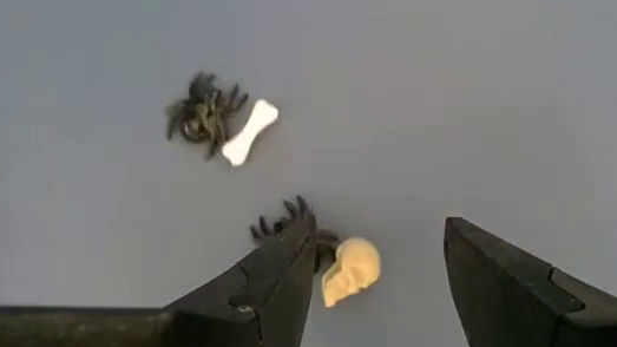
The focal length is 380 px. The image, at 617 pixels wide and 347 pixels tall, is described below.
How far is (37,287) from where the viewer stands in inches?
5.80

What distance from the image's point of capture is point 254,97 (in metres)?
0.148

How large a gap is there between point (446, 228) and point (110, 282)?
12.1 centimetres

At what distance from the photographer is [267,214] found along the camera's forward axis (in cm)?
14.1

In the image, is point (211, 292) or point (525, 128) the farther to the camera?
point (525, 128)

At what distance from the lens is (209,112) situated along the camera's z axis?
14.7 centimetres

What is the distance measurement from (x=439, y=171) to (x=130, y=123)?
119 millimetres

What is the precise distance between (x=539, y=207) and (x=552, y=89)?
0.146 feet

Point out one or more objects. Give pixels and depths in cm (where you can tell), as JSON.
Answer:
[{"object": "white bone", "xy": [248, 132], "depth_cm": 14.3}, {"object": "cream skull", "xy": [352, 273], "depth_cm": 12.2}, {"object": "spider", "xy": [289, 221]}]

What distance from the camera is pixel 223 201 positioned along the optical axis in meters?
0.144

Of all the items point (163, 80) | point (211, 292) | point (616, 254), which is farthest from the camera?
point (163, 80)

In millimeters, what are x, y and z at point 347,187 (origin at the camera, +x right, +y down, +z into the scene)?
(14, 5, 139)

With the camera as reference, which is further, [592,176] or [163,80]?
[163,80]

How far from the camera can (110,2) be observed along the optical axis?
161 mm

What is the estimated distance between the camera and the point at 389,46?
14.5cm

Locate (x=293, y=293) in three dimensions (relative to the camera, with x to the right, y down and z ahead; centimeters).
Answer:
(-0.3, 2.5, 8.0)

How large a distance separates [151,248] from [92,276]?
2.4 cm

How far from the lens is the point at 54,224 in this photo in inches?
5.91
